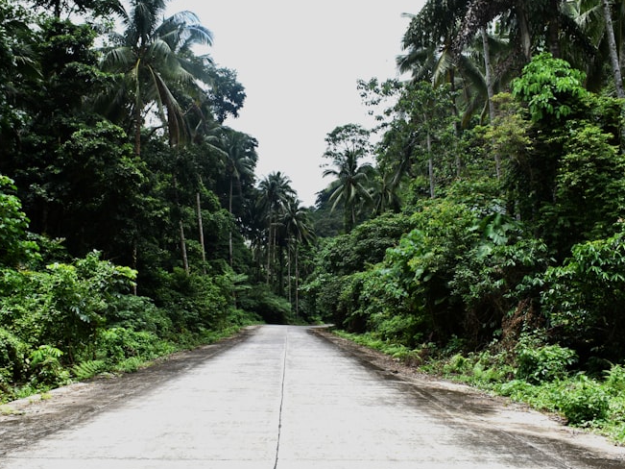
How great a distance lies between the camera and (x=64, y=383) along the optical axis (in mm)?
9006

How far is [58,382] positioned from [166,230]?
1434 centimetres

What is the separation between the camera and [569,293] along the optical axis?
918cm

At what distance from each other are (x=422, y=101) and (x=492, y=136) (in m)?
12.0

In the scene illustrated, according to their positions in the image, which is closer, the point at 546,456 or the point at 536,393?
the point at 546,456

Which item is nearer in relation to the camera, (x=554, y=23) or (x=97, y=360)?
(x=97, y=360)

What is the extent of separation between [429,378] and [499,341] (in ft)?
5.48

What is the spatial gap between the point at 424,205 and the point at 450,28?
20.8 feet

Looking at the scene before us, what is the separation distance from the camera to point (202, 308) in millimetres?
24763

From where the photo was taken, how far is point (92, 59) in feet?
61.5

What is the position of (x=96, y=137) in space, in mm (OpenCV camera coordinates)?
(-7080, -3160, 16967)

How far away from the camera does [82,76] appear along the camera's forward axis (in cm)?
1782

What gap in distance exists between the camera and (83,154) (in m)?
16.5

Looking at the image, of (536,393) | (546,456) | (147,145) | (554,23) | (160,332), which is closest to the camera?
(546,456)

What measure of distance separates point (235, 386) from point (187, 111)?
73.2 ft

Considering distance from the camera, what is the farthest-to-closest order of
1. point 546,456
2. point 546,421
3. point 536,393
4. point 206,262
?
point 206,262 > point 536,393 > point 546,421 > point 546,456

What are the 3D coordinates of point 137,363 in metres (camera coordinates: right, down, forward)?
(-4.11, 3.03, 12.25)

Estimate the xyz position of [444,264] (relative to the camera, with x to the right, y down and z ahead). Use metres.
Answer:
(3.17, 0.73, 12.97)

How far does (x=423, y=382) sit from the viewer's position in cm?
1015

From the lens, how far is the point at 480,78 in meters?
27.9

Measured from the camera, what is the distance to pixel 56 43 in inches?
708

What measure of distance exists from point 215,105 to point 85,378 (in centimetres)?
3856
